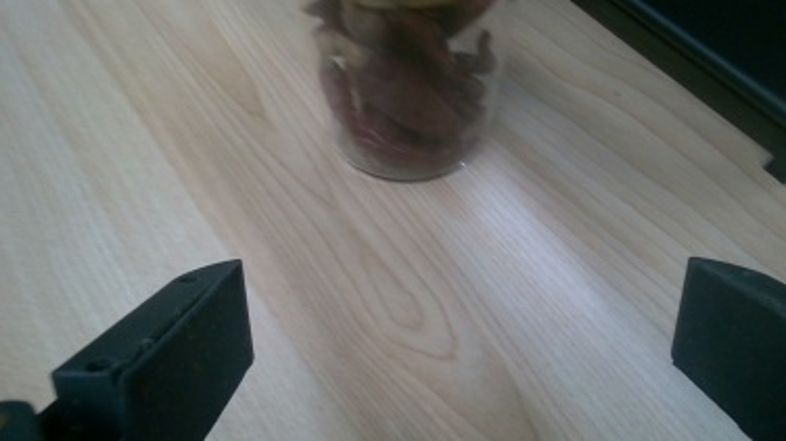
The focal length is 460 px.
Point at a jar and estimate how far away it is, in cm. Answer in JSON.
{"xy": [410, 44], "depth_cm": 11.6}
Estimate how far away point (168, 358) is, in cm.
6.1
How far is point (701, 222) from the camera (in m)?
0.16
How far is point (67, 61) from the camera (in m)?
0.19
